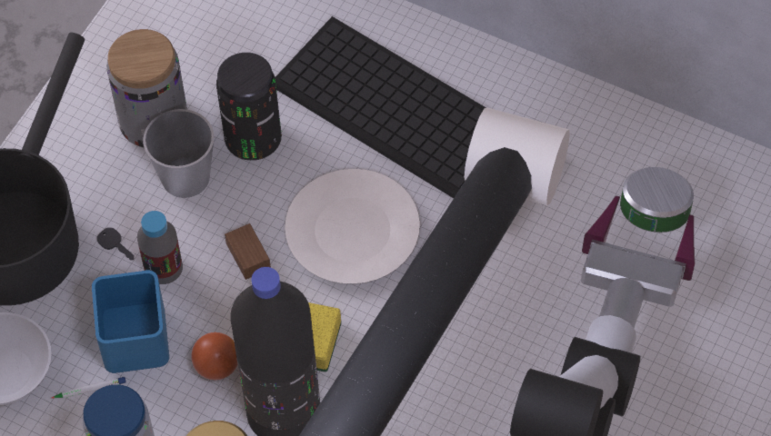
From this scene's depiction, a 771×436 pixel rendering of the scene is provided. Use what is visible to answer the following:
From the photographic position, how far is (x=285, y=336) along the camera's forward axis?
2.466m

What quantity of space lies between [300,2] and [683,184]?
23.53 inches

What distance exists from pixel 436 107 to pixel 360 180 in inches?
5.67

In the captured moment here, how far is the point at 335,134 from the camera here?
2896 millimetres

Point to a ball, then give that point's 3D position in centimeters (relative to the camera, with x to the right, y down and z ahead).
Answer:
(215, 356), at (-20.0, 16.2, 267.1)

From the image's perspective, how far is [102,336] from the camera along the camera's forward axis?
106.71 inches

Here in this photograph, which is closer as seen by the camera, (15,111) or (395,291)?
(395,291)

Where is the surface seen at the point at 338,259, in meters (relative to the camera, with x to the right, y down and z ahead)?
(-0.057, 0.051, 2.794)

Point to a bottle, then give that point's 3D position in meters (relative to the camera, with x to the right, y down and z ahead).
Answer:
(159, 247), at (-0.269, 0.035, 2.719)

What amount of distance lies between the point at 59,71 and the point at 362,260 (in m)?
0.441

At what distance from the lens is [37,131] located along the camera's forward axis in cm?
278.9

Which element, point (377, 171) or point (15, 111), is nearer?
point (377, 171)

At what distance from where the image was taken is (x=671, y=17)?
9.030 ft

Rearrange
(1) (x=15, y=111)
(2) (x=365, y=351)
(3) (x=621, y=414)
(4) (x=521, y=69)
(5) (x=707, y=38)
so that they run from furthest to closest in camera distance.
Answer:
(1) (x=15, y=111) → (4) (x=521, y=69) → (5) (x=707, y=38) → (3) (x=621, y=414) → (2) (x=365, y=351)

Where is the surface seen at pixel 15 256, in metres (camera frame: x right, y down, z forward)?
(-0.455, 0.048, 2.808)

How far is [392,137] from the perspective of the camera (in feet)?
9.431

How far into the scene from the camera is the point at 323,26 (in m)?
2.968

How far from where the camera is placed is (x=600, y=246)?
2652mm

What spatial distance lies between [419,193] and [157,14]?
444 mm
